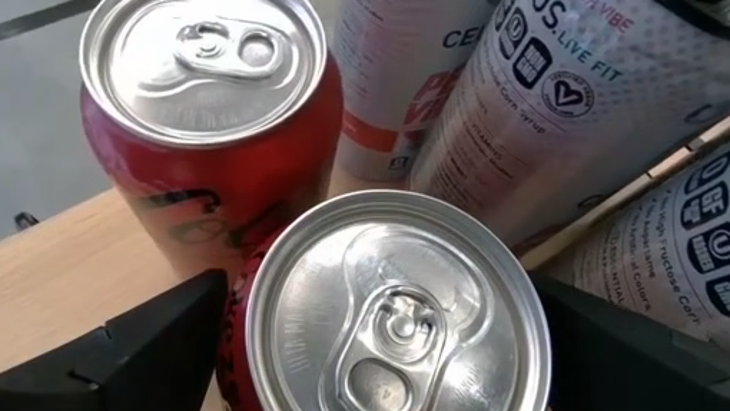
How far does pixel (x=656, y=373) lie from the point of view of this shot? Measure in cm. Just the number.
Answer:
6.8
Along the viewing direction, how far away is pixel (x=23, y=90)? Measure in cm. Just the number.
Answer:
132.9
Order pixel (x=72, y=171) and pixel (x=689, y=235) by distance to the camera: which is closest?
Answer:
pixel (x=689, y=235)
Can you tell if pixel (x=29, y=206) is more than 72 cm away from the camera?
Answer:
Yes
